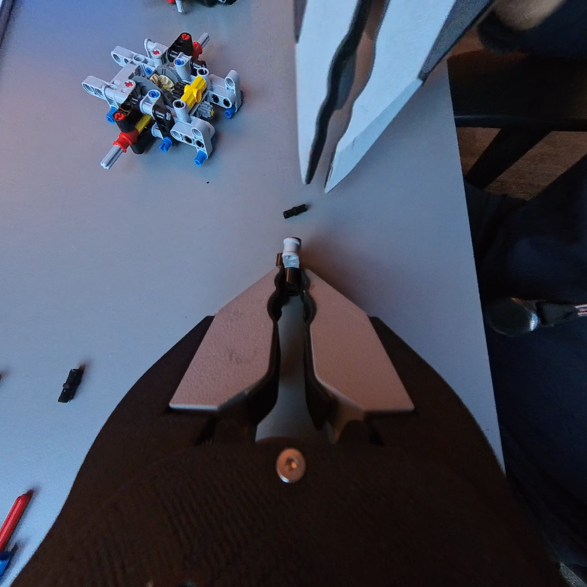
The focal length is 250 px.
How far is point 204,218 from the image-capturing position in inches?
6.35

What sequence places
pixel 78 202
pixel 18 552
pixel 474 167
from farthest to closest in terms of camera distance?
1. pixel 474 167
2. pixel 78 202
3. pixel 18 552

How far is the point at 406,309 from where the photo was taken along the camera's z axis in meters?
0.158

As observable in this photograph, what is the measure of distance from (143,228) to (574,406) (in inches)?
12.77

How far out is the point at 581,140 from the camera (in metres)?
1.153

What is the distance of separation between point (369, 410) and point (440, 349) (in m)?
0.115

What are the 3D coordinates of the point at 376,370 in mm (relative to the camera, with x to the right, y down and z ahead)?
(25, 23, 74)

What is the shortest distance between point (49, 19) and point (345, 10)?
242mm

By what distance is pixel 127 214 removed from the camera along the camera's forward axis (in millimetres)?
157

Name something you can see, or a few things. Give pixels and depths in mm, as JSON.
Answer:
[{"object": "dark chair", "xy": [524, 105], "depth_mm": 246}, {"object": "grey worktop", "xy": [95, 254], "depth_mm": 149}, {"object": "red rod", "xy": [14, 520], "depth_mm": 111}, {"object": "short black pin", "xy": [294, 211], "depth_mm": 163}]

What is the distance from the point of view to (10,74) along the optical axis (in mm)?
175

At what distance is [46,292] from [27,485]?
9.7 centimetres

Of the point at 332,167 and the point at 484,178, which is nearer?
the point at 332,167

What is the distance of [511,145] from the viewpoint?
31.9 centimetres

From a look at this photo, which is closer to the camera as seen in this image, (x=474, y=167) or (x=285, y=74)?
(x=285, y=74)

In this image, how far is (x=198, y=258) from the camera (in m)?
0.154

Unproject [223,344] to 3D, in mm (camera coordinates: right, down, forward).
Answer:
(-23, 17, 83)

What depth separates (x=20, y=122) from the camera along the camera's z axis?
0.166 meters
